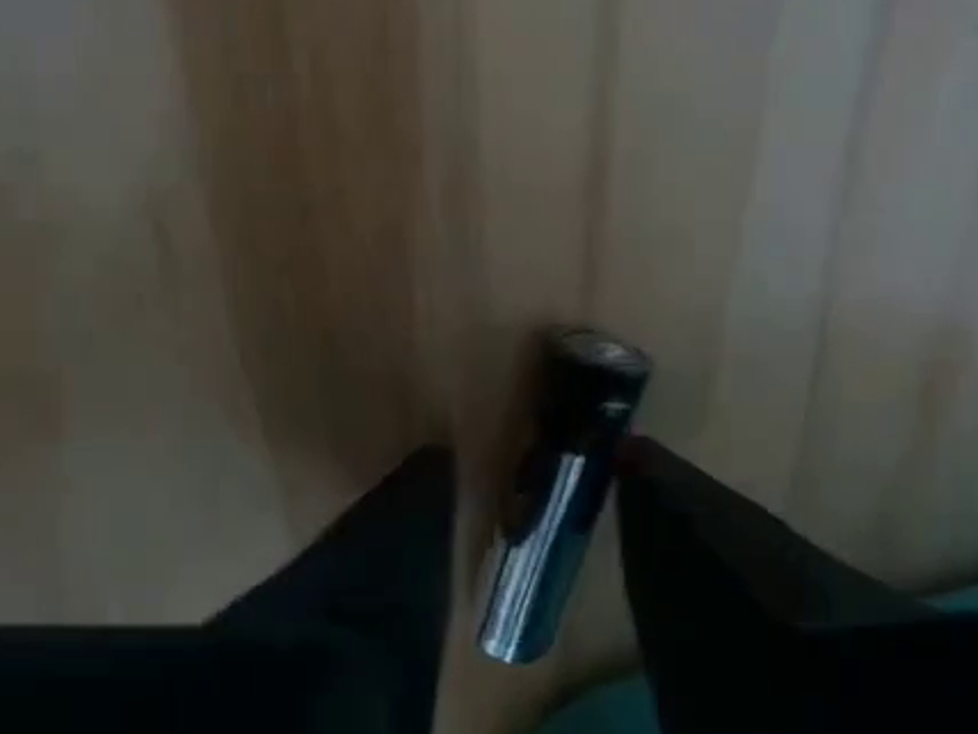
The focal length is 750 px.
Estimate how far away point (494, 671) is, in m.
0.114
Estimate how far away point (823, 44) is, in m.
0.086
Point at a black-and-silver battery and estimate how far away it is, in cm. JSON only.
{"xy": [592, 364], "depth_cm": 8.9}
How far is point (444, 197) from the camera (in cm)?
8.3
